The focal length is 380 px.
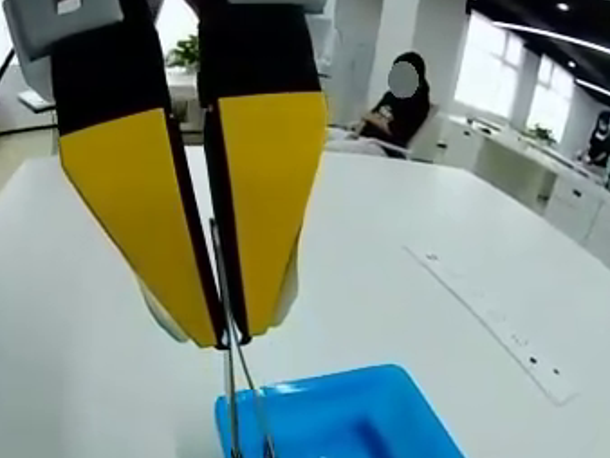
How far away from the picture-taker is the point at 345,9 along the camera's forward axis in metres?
4.184

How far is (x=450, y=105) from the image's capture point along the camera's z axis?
440.5cm

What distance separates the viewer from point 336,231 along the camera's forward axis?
51.1 cm

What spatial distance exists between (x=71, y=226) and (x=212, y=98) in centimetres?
43.7

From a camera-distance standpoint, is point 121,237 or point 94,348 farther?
point 94,348

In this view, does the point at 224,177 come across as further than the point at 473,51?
No

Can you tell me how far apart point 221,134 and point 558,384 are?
0.411 meters

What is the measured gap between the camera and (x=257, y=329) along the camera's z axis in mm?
72

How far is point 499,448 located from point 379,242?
0.315 metres

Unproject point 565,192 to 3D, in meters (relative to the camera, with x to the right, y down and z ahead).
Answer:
(1.777, -0.334, 2.172)

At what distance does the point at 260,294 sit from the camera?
7.1 cm

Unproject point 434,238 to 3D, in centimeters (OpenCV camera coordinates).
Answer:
(19.6, 1.0, 56.1)

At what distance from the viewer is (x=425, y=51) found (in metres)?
3.903

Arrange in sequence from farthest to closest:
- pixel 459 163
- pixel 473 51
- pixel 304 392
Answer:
1. pixel 473 51
2. pixel 459 163
3. pixel 304 392

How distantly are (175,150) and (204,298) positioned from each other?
0.028 meters

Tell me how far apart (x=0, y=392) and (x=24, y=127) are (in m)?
4.663

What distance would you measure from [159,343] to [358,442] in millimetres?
168

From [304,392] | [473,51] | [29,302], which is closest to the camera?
[304,392]

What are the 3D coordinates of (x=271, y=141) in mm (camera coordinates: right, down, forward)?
(-6, -16, 68)

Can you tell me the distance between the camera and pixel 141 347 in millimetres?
265

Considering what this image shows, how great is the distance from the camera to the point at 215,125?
0.218 ft

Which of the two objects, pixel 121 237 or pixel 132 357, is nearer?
pixel 121 237

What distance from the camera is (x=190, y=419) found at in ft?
0.713
